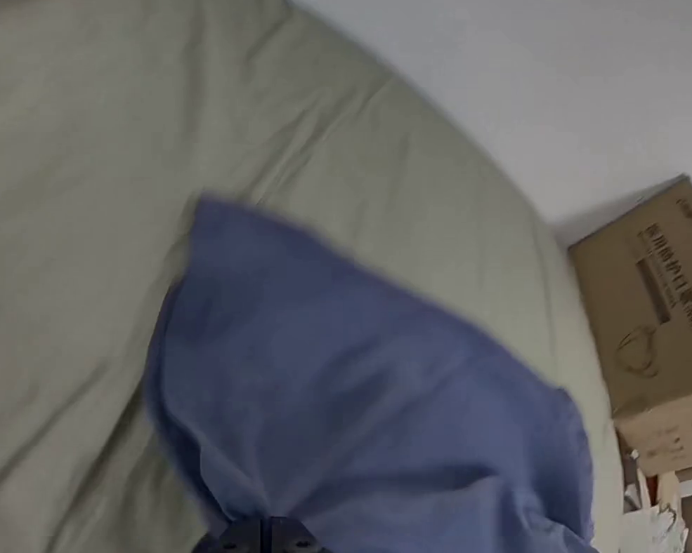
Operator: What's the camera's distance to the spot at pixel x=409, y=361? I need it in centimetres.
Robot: 30.7 cm
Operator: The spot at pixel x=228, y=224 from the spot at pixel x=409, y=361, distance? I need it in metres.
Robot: 0.170 m
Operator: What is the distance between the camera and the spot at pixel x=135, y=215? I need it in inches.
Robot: 8.9 in
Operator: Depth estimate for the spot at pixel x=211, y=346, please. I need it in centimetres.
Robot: 20.3 cm
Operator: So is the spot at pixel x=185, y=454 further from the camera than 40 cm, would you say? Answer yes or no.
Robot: No
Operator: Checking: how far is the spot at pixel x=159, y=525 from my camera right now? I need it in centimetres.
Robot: 14.2 cm
